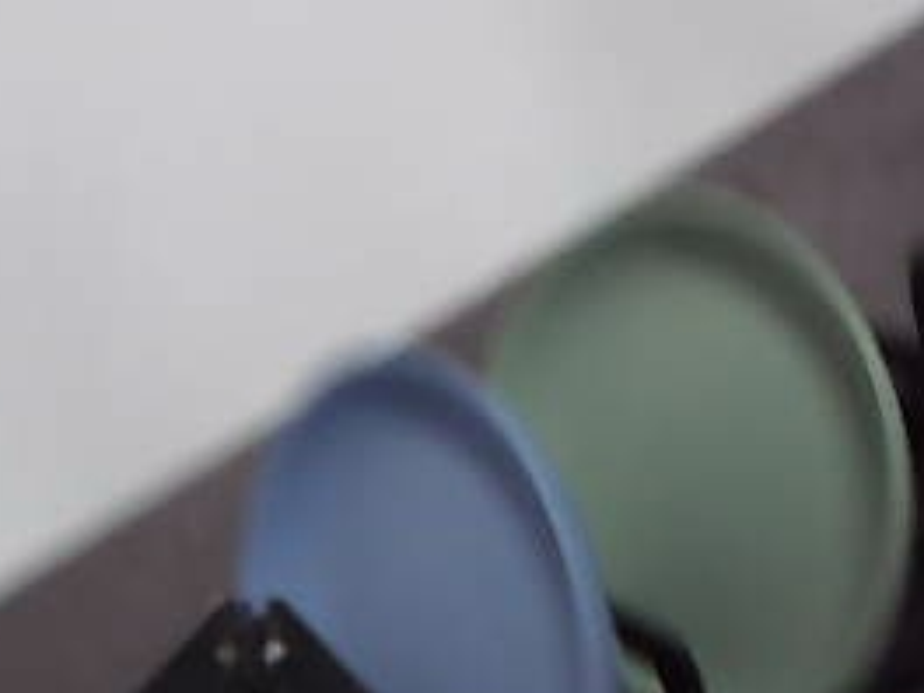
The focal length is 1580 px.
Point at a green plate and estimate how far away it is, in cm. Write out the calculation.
Position in the image: (694, 369)
Edge pixels: (609, 224), (865, 685)
Apparent size = √((865 - 609)² + (685 - 224)²) = 527 px
Actual size ≈ 18.2 cm
Distance = focal length · actual size / apparent size = 1580 · 18.2 / 527 = 54.6 cm
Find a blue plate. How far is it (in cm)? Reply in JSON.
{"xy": [414, 526], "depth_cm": 52.8}
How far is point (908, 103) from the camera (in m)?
0.96
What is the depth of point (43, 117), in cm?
79.5
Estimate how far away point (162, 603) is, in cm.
76.5
